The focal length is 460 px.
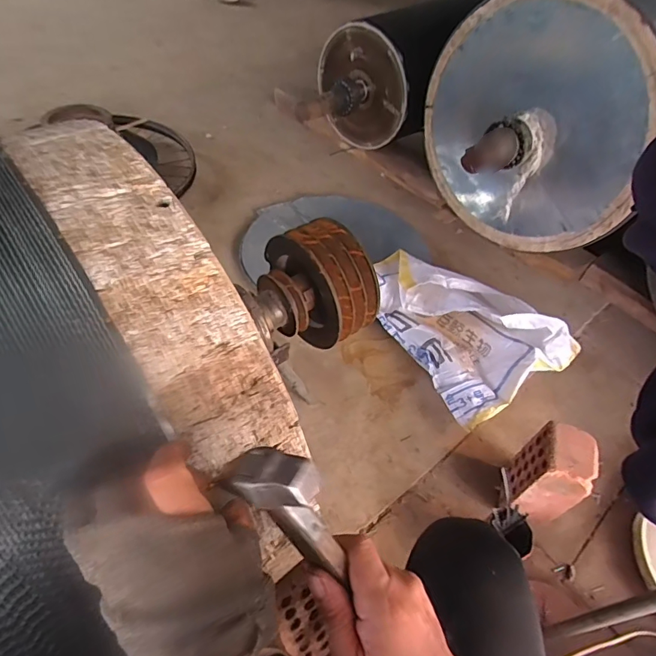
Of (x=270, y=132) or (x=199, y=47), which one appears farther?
(x=199, y=47)

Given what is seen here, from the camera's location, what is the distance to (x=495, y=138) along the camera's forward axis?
39.55 inches

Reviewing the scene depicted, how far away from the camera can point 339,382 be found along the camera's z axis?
3.543ft

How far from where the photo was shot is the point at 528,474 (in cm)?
83.4

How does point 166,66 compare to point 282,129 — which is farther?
point 166,66

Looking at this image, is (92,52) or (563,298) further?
(92,52)

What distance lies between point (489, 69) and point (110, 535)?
3.884 ft

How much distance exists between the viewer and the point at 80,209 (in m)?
0.357

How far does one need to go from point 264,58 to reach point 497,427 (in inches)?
68.63

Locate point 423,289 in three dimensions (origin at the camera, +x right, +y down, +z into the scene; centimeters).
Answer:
(24.3, -9.8, 116.8)

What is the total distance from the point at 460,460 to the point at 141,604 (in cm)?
83.9

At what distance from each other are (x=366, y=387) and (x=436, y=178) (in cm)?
64.2

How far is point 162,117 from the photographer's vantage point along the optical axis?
1.713 metres

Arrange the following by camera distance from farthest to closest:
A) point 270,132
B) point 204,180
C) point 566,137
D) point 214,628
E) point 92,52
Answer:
point 92,52 → point 270,132 → point 204,180 → point 566,137 → point 214,628

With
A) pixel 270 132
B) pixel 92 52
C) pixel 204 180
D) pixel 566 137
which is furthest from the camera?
pixel 92 52

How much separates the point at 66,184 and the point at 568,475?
0.801 m

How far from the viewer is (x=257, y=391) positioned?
0.371m

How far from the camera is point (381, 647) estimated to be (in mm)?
288

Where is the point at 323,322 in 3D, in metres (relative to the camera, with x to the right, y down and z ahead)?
(-0.007, -0.009, 0.708)

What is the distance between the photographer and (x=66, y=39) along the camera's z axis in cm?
189.7

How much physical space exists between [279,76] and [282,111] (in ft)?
0.746

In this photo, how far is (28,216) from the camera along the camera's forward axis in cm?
33.5

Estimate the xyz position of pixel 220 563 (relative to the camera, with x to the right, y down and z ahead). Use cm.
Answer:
(-6.1, 13.3, 25.9)
